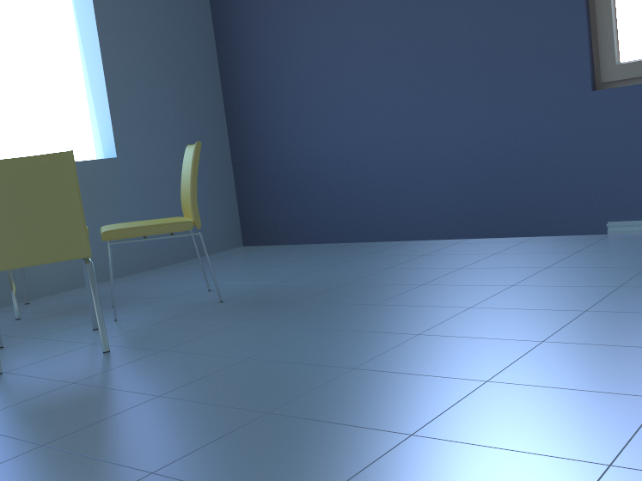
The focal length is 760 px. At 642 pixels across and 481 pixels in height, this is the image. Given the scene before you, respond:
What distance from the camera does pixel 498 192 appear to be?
416 cm

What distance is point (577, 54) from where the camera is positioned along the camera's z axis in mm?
3791

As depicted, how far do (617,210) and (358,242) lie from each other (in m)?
1.57

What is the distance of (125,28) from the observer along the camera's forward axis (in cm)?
461

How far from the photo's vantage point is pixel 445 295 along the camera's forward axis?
2.87 meters

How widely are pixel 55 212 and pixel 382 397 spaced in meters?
1.35

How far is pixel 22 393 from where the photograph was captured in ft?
7.24

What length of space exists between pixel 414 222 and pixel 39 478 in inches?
127

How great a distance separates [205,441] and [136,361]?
862 millimetres

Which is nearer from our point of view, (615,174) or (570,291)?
(570,291)

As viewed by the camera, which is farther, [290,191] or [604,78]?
[290,191]

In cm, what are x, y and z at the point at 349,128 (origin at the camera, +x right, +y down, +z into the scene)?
(17, -69, 467)

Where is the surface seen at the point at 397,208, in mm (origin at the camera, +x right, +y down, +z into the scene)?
(455, -192, 4559)

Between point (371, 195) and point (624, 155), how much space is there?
4.87 ft

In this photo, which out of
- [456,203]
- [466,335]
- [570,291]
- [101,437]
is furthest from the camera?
[456,203]

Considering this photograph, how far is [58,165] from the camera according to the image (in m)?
2.50

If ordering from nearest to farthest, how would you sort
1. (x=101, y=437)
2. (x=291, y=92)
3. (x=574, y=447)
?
(x=574, y=447) < (x=101, y=437) < (x=291, y=92)

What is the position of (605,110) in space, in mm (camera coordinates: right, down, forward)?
(1385, -634, 3758)

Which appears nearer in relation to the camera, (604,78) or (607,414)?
(607,414)

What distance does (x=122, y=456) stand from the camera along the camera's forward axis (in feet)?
5.29

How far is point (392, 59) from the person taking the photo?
441 cm

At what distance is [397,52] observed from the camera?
4384 millimetres

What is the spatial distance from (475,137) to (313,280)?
1.31m
